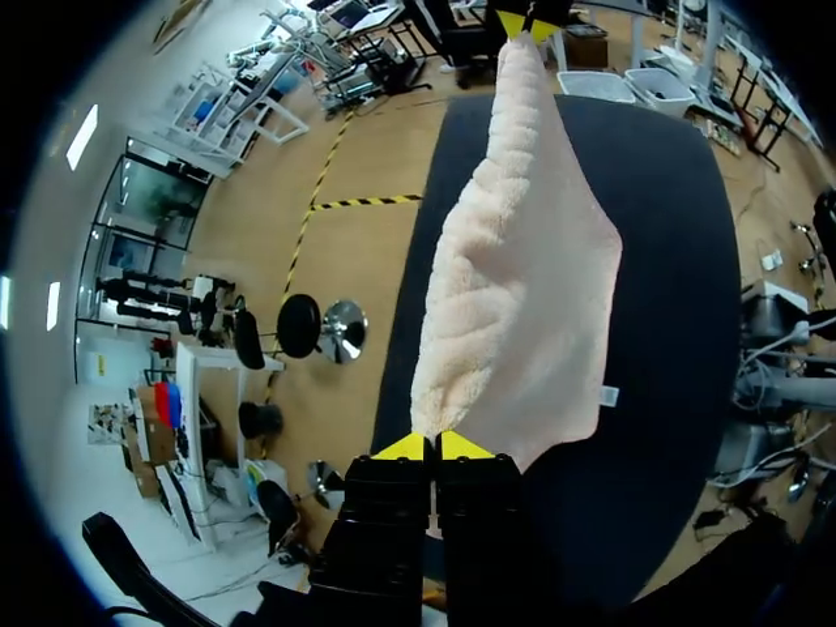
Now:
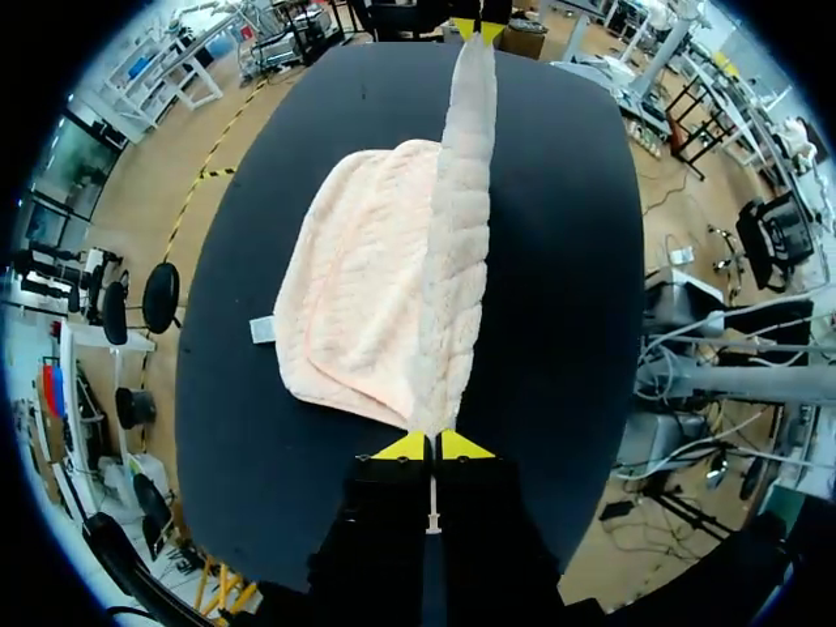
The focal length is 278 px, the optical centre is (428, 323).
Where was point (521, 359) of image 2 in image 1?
[664, 391]
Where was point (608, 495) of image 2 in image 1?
[703, 503]
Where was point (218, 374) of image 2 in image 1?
hidden
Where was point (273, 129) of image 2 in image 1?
[443, 194]
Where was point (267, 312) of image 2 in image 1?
hidden
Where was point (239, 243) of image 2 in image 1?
hidden
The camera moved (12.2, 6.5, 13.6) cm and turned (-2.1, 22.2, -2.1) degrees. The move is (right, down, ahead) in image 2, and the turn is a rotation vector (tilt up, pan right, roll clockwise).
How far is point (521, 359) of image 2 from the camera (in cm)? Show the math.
Same point in image 1: (664, 391)
Lens distortion: too large to triangulate
Estimated depth ≈ 30.0 cm
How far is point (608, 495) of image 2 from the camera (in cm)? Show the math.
Same point in image 1: (703, 503)
Lens distortion: too large to triangulate
Estimated depth ≈ 83.3 cm
